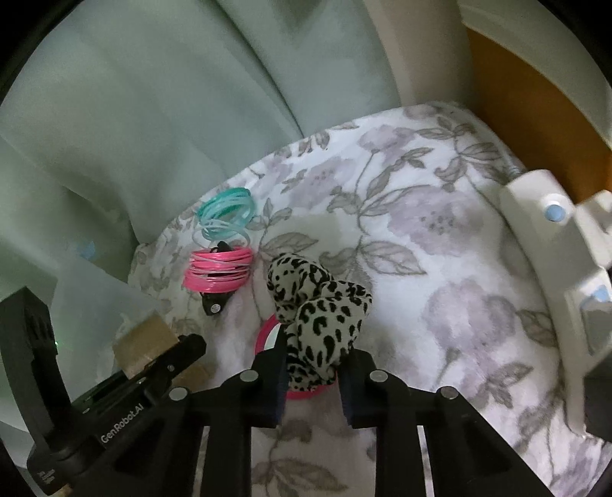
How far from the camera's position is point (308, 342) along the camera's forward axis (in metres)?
0.095

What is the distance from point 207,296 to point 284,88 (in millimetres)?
223

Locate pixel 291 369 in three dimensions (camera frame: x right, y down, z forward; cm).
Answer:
(-0.8, 4.7, 10.3)

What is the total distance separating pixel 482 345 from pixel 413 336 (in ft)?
0.152

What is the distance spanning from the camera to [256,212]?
0.255 meters

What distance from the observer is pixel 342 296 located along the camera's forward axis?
0.368ft

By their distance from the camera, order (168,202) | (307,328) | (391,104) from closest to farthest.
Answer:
(307,328)
(391,104)
(168,202)

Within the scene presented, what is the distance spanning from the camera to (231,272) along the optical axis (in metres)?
0.196

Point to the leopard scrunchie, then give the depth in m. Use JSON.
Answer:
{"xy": [318, 306], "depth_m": 0.104}

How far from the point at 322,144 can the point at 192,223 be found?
227 mm

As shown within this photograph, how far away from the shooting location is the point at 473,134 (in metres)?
0.159

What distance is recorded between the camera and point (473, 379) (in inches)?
4.03

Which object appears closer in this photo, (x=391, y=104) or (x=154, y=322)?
(x=154, y=322)

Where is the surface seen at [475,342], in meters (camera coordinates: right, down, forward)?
(0.099, 0.044, 0.111)

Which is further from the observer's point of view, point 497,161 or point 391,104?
point 391,104

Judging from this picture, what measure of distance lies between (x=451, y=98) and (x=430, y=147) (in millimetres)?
102

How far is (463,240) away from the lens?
0.137 m

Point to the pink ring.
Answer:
[266, 331]

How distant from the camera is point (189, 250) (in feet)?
0.996
